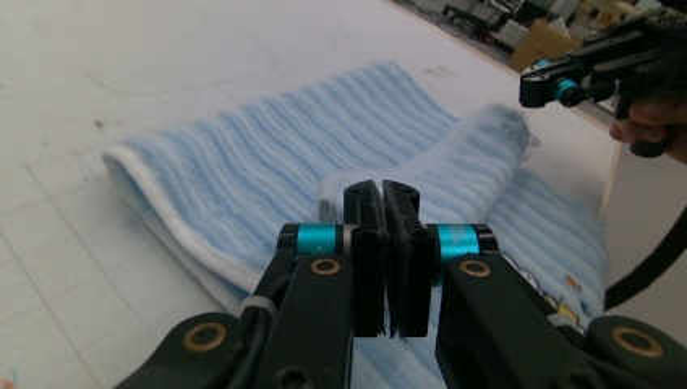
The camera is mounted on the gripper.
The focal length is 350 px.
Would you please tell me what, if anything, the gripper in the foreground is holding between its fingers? Nothing; its fingers are closed.
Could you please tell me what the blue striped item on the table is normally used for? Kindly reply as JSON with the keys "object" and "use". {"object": "towel", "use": "drying or wiping things"}
Estimate the camera's range to pixel (209,350). Tell me briefly. Depth: 2.1 inches.
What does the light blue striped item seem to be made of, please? It seems to be made of soft, fluffy fabric.
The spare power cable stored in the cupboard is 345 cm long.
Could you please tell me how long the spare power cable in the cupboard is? 345 cm
What is the depth value of the white-hemmed cloth near (284,138)? Tell me briefly. 9.1 inches, roughly.
